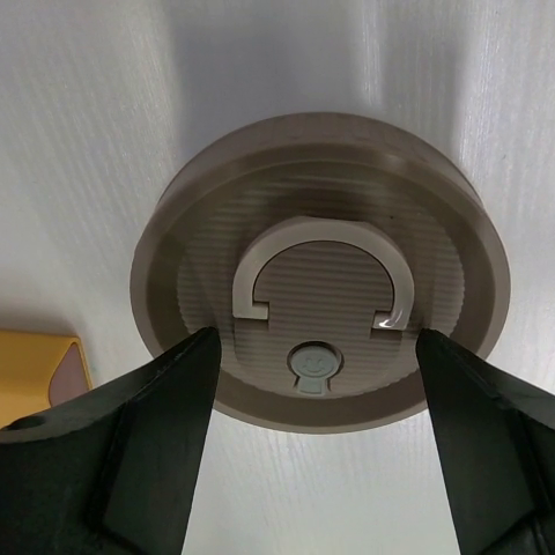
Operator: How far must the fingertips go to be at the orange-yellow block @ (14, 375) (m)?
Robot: 0.102 meters
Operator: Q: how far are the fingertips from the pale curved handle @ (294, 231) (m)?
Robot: 0.044 meters
